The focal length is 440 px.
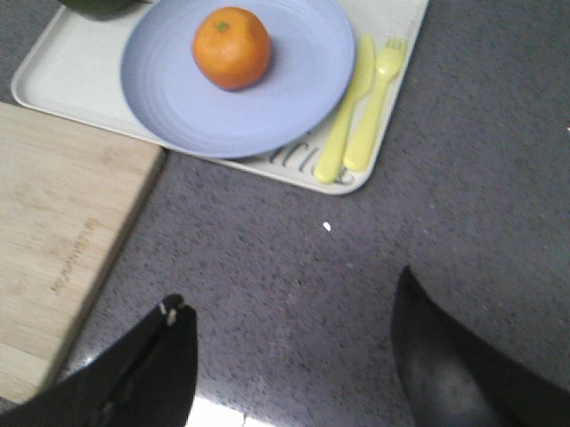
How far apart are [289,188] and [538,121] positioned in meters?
0.24

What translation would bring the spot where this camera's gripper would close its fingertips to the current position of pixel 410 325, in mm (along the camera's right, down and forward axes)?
(26, -4, -17)

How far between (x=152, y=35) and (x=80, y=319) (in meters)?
0.29

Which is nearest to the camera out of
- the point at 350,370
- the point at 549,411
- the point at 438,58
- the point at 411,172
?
the point at 549,411

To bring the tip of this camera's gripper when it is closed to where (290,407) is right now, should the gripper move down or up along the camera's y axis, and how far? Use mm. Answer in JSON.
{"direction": "down", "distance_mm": 124}

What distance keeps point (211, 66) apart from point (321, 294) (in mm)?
223

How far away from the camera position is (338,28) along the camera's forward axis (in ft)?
1.46

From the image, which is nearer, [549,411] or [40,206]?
[549,411]

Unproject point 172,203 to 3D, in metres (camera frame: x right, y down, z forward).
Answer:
(-0.102, 0.000, 0.406)

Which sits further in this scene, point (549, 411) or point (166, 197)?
point (166, 197)

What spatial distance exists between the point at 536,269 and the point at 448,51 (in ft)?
0.74

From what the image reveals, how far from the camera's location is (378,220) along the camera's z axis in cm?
38.7

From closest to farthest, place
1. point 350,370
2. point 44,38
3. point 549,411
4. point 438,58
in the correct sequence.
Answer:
point 549,411 < point 350,370 < point 438,58 < point 44,38

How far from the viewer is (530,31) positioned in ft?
1.47

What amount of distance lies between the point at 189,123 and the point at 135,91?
60 millimetres

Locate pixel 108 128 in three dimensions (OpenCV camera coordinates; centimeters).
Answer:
(-16.8, -7.2, 42.7)

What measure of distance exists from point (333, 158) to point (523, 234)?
0.566 ft

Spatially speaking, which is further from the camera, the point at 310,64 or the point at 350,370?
the point at 310,64

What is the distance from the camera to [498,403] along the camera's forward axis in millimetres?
65

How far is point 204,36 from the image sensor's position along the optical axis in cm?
39.6

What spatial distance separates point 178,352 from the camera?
0.329 feet

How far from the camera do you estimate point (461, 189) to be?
0.39 m

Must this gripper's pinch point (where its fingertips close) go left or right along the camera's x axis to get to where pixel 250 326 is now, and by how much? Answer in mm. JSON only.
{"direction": "left", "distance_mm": 29}

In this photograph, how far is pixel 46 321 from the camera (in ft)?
1.18

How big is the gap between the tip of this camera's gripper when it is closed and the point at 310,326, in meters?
0.25

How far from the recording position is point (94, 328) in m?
0.37

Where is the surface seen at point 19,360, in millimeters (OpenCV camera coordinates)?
(-210, 126, 353)
